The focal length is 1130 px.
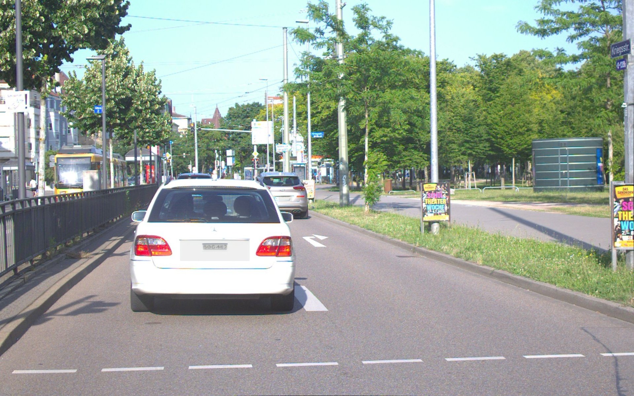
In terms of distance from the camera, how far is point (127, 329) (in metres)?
11.2

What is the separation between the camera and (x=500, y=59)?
78.2 meters

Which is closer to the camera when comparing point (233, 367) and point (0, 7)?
point (233, 367)

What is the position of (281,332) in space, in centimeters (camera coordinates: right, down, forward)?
(-32, 133, 1094)

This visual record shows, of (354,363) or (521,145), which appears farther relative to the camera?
(521,145)

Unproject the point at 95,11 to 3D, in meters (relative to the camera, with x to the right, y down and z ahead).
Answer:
(-3.84, -3.18, 19.77)

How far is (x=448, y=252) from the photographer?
21.0m

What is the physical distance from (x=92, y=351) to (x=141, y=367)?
93 centimetres

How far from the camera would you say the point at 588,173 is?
54.0 meters

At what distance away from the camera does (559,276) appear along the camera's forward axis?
50.9ft

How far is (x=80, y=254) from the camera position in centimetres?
1884

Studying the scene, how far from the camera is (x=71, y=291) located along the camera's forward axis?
1401 centimetres

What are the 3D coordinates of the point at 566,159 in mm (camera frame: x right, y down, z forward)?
(12057, -1658, 54299)

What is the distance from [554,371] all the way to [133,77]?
3221 centimetres

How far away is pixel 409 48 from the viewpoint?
36.9 metres

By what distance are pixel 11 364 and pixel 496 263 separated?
33.2ft

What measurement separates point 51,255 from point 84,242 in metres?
3.66

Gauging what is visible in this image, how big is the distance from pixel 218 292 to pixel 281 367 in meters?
2.21

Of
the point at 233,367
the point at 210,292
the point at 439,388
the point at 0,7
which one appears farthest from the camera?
the point at 0,7

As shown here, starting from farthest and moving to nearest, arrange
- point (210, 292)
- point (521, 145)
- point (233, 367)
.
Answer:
1. point (521, 145)
2. point (210, 292)
3. point (233, 367)

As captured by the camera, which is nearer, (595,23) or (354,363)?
(354,363)

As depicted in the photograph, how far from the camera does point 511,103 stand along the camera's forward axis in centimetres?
7500

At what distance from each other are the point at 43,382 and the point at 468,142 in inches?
2702
